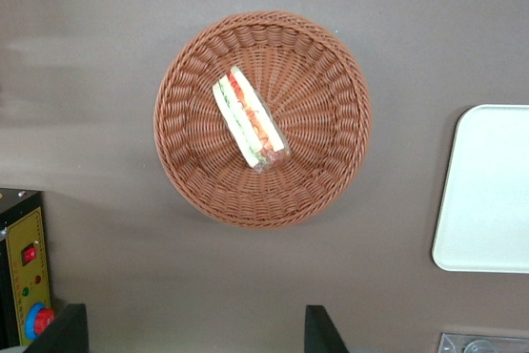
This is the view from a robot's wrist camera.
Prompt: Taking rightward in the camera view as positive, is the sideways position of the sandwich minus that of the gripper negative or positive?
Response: positive

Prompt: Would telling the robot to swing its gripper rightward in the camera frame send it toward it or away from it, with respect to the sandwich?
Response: toward it

